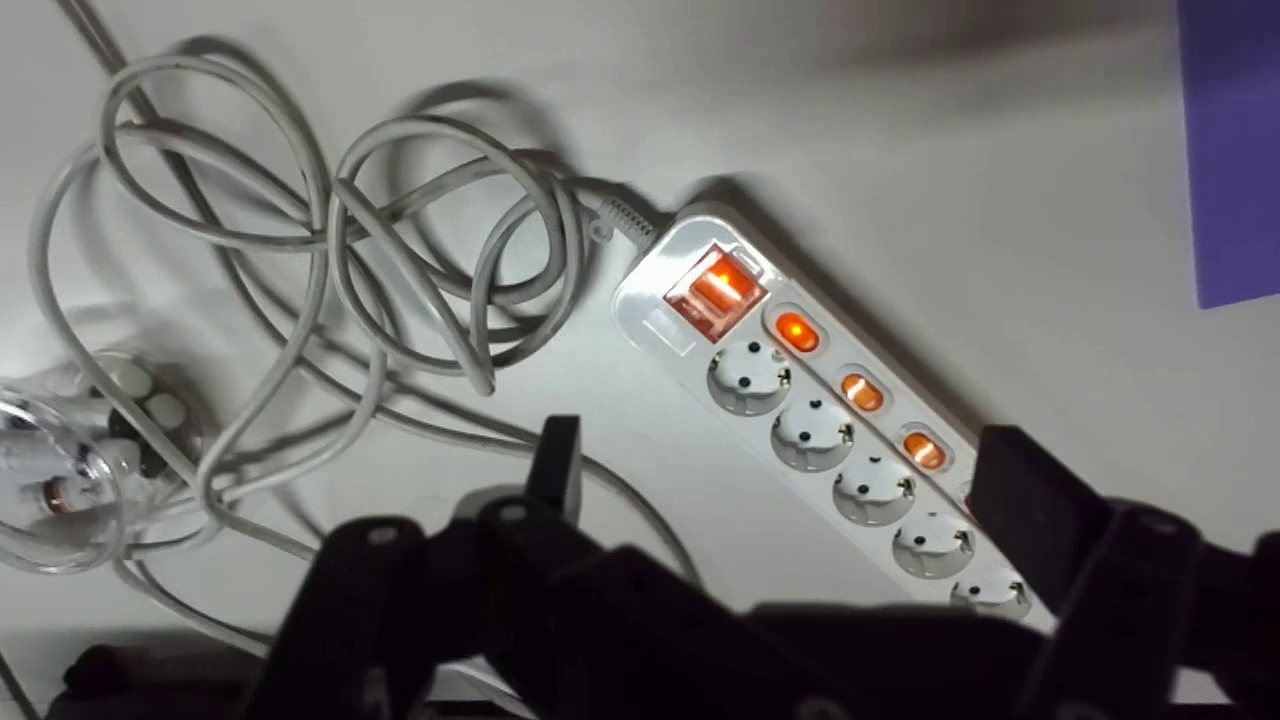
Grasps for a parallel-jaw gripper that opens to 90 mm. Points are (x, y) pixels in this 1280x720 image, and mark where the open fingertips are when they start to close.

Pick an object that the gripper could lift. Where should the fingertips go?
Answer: [[415, 305], [467, 240]]

